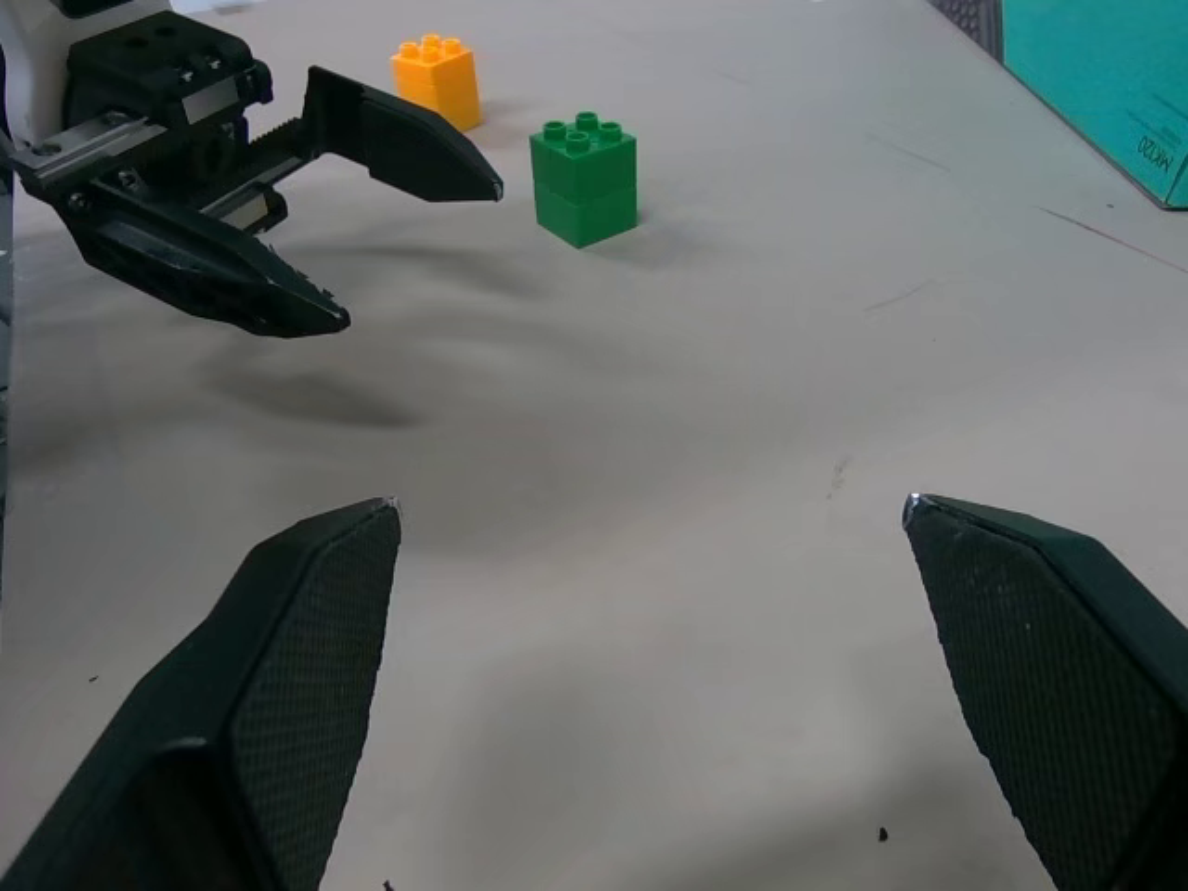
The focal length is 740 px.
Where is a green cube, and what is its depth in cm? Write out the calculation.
Position in the image: (585, 180)
Endpoints: (580, 114), (591, 243)
Span in pixels = sqrt((591 - 580)**2 + (243 - 114)**2) = 129 px
Real span ~ 4.8 cm
Distance from the camera = focal length * real span / span in pixels = 740 * 4.8 / 129 = 27.5 cm
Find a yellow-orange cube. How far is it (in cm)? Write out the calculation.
Position in the image: (437, 84)
Endpoints: (396, 87), (475, 79)
Span in pixels = sqrt((475 - 396)**2 + (87 - 79)**2) = 79 px
Real span ~ 4.0 cm
Distance from the camera = focal length * real span / span in pixels = 740 * 4.0 / 79 = 37.5 cm
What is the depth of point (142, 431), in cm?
21.7
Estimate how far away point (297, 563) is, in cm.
7.4
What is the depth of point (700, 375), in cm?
22.1
